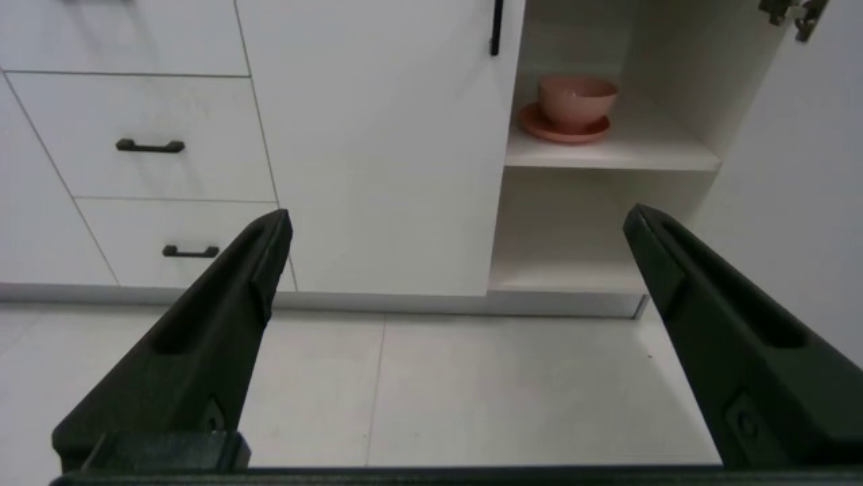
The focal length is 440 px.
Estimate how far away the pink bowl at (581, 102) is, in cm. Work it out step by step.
Actual size: about 12.9 cm
Edges: (540, 102), (614, 102)
Size in pixels = 614 - 540 = 74 px
Distance = focal length * actual size / size in pixels = 440 * 12.9 / 74 = 76.7 cm
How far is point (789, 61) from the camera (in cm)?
63.0
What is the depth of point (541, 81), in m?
0.87
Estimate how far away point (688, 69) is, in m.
0.85
